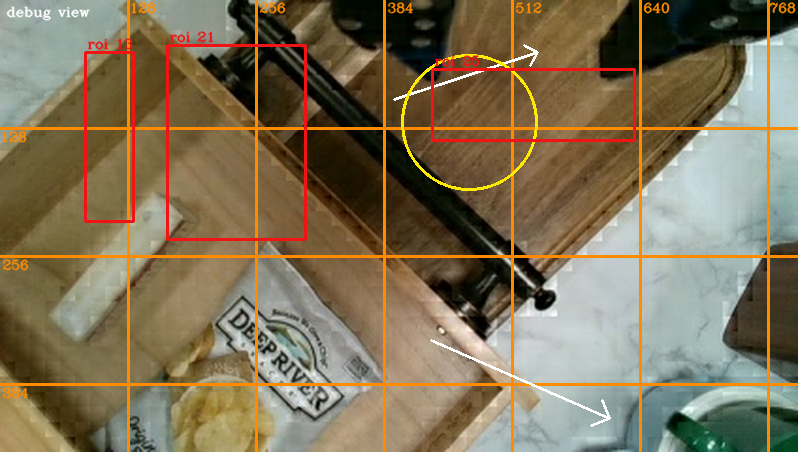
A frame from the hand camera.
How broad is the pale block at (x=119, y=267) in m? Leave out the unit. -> 0.029
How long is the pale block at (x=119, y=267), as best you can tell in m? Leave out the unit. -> 0.116
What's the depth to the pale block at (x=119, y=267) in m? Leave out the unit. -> 0.416
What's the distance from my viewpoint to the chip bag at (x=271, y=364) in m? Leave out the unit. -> 0.400
